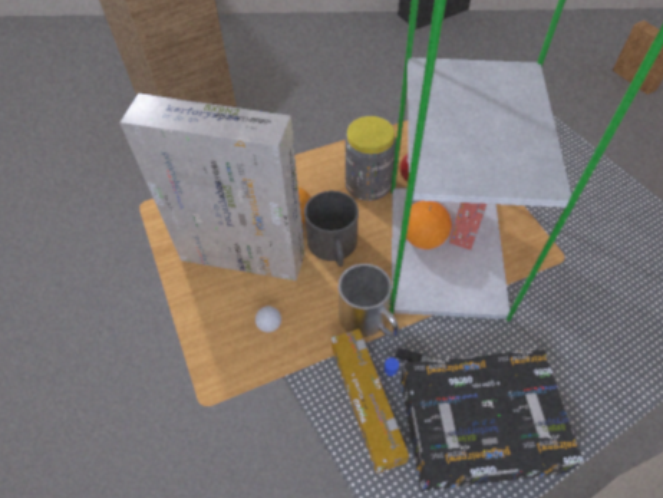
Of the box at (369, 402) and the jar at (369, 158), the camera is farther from the jar.
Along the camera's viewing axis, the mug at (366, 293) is 85.9 centimetres out.
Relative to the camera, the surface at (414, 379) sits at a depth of 71.4 centimetres.
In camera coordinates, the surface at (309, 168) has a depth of 103.8 centimetres.
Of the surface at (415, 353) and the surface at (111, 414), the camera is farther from the surface at (111, 414).
